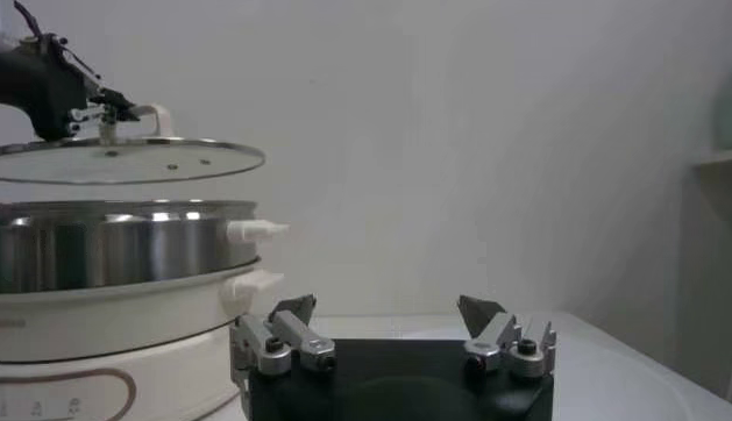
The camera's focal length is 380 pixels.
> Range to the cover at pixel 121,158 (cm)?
41.5
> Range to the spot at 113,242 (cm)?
32.9
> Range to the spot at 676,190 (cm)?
74.0
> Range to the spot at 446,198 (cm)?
75.3
